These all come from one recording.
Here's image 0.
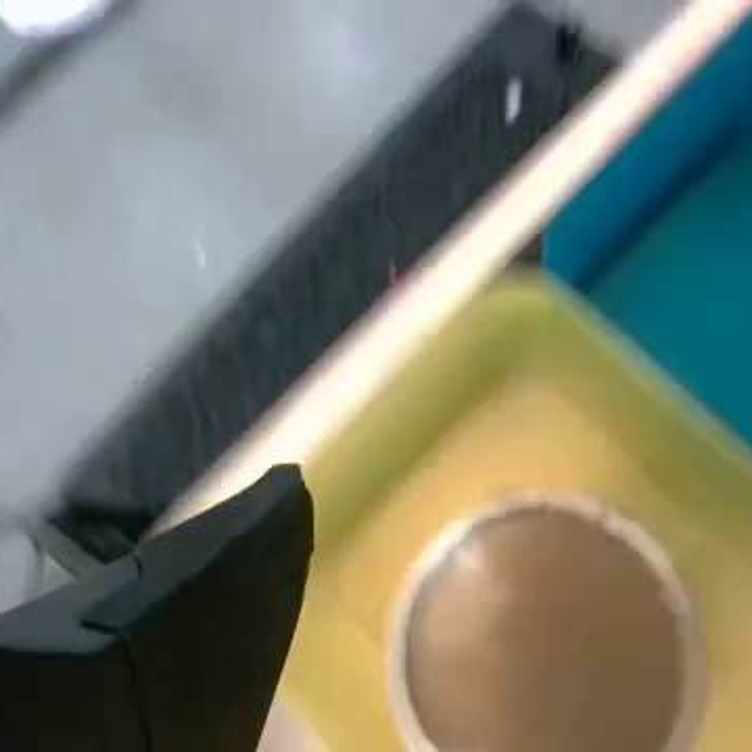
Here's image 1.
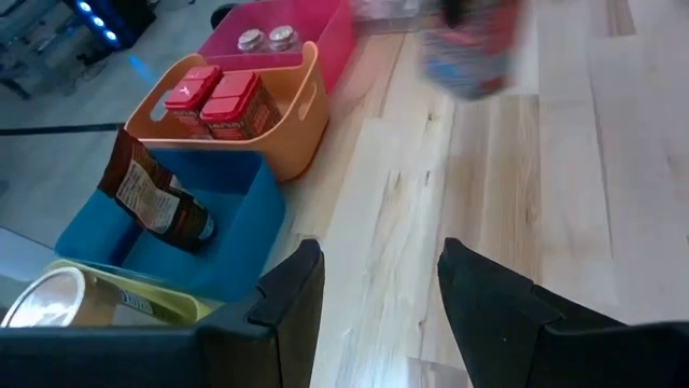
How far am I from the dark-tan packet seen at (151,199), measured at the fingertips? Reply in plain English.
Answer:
10.4 inches from the fingertips.
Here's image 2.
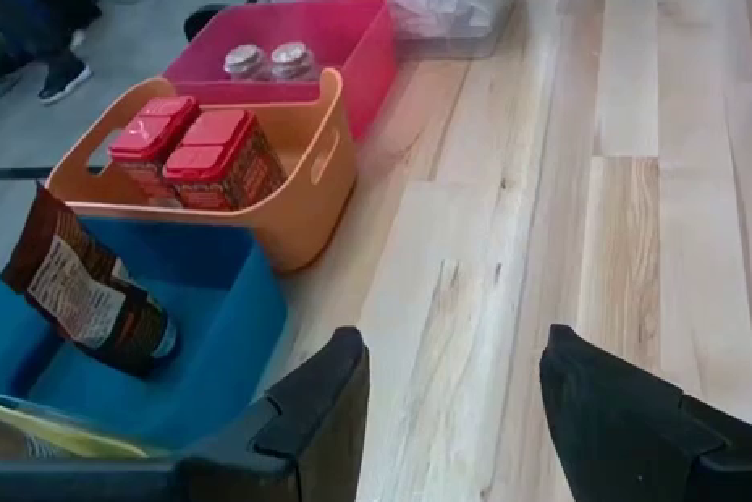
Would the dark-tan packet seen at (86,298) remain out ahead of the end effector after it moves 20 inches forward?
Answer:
Nope.
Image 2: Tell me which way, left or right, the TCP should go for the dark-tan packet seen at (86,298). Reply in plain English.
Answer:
My answer: left.
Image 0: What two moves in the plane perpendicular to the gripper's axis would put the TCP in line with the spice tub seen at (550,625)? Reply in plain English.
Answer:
Roughly 0.1 inches to the right and 1.1 inches down.
